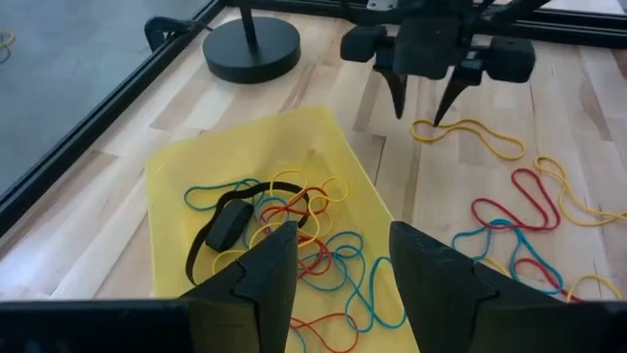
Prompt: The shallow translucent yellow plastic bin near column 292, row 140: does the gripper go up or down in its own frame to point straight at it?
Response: down

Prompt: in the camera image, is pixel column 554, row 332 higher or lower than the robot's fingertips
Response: lower

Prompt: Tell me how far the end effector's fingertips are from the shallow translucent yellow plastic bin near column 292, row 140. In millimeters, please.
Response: roughly 261 mm

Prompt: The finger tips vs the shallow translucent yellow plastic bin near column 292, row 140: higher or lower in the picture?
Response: lower

